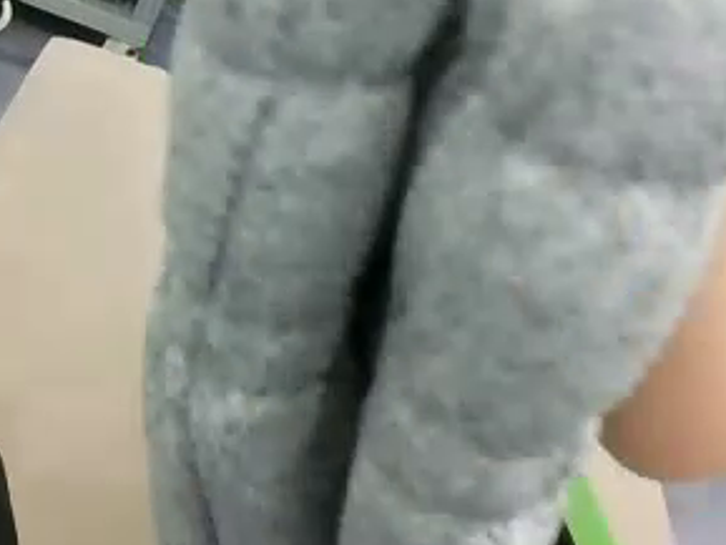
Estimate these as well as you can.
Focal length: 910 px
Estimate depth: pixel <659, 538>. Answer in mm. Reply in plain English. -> The range from the camera to pixel <659, 538> is 673 mm.
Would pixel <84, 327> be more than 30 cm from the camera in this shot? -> yes
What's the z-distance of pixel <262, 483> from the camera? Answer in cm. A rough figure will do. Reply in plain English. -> From the lens, pixel <262, 483> is about 9 cm away.
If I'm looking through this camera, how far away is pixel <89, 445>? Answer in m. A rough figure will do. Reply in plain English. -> Pixel <89, 445> lies at roughly 0.51 m from the camera.
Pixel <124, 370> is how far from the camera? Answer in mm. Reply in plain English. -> Pixel <124, 370> has a depth from the camera of 562 mm.
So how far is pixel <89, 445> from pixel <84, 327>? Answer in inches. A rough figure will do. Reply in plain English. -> Pixel <89, 445> and pixel <84, 327> are 4 in apart.
